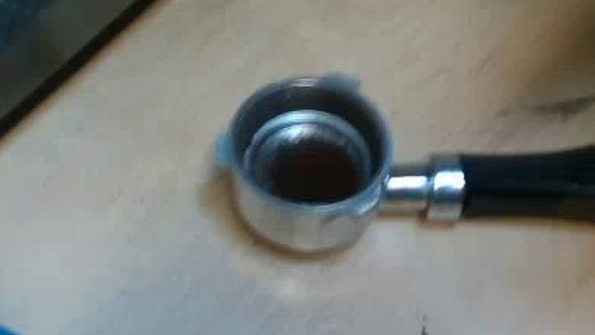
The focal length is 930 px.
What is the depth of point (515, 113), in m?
0.405
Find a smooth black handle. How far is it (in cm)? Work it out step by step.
Position in the image: (591, 184)
Opposite edges: (551, 153), (551, 216)
Size in pixels = 216 - 153 = 63 px
Actual size: about 2.5 cm
Depth = focal length * actual size / size in pixels = 930 * 2.5 / 63 = 36.9 cm
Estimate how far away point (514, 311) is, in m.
0.364
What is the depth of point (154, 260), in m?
0.351
